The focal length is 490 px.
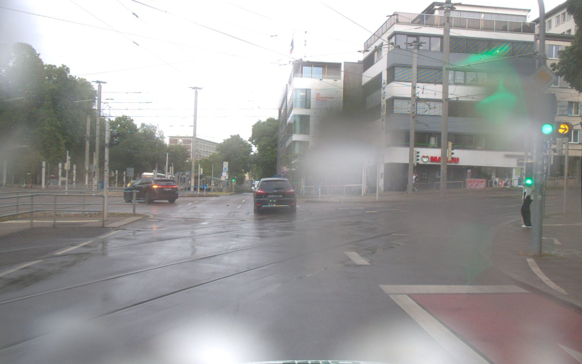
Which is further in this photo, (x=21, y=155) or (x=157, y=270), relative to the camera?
(x=21, y=155)

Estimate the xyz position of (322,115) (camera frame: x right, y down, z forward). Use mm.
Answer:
(3352, -7559, 61018)

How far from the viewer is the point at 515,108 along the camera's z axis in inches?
1987

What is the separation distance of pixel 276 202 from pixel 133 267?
11.4 m

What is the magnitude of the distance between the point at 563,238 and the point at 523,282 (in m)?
6.06

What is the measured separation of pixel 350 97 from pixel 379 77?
28.9ft

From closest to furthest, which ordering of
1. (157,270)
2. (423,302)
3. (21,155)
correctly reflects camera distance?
(423,302) < (157,270) < (21,155)

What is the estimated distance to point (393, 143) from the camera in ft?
160

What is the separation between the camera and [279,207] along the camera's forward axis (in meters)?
19.7

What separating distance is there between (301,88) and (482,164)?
904 inches

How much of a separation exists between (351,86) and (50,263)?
56316 millimetres

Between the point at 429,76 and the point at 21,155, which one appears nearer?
the point at 429,76

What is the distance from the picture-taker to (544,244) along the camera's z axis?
37.7 ft

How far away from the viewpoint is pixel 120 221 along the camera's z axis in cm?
1595

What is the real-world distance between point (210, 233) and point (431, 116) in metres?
39.9

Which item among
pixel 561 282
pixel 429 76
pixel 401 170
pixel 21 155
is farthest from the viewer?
pixel 21 155

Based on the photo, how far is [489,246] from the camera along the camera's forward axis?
11.1 m

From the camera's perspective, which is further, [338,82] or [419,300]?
[338,82]

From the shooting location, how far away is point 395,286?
7172 millimetres

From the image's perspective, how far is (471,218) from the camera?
17.6 metres

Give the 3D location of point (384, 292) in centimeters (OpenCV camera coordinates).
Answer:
(125, 152, 689)

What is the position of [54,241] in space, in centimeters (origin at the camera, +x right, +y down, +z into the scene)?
(-573, 141, 1162)

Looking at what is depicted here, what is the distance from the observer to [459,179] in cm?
4676
